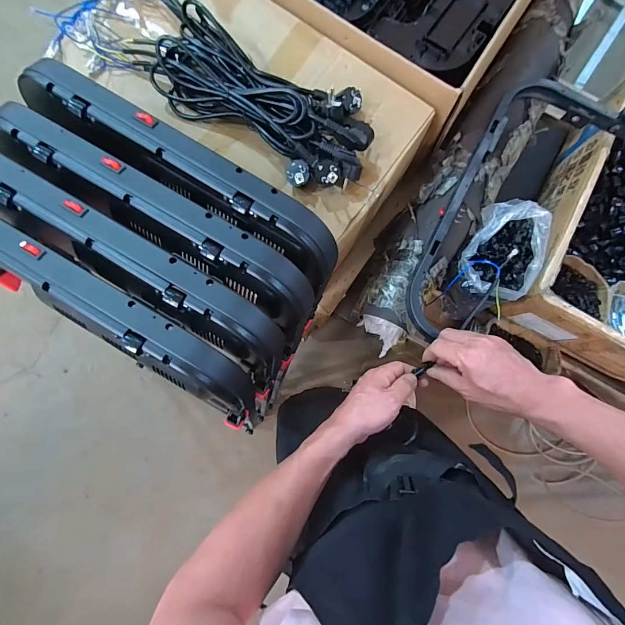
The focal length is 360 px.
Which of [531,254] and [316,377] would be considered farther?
[316,377]

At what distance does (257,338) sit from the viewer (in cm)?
41.9

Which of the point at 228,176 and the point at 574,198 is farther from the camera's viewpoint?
the point at 574,198

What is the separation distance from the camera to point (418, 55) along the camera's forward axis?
59.6 cm

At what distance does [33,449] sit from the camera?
4.602ft

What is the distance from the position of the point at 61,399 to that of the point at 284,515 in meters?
1.379

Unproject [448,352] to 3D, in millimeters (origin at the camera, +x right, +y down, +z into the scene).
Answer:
(175, 51, 457)

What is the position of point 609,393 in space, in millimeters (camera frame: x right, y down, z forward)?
(666, 181, 790)

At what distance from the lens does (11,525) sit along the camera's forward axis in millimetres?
1357

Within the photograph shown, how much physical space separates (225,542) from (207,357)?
19.2cm

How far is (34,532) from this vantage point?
133.9cm

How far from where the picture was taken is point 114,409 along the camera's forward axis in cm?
139.8

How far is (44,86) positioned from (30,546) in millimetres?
1607

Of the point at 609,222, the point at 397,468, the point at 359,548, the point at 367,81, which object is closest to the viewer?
the point at 359,548

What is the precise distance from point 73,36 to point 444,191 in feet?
2.039

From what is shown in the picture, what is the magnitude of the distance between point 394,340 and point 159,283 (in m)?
0.382

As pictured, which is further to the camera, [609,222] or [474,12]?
[609,222]

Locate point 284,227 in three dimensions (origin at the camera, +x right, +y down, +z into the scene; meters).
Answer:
(-0.033, -0.101, 0.423)

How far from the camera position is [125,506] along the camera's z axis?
4.509ft

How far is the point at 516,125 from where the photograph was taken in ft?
1.997

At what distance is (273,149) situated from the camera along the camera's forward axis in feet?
1.802

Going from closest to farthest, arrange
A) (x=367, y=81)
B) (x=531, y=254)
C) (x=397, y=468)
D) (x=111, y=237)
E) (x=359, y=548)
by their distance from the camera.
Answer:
(x=359, y=548) < (x=111, y=237) < (x=397, y=468) < (x=367, y=81) < (x=531, y=254)

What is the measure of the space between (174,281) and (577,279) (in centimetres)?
77.1
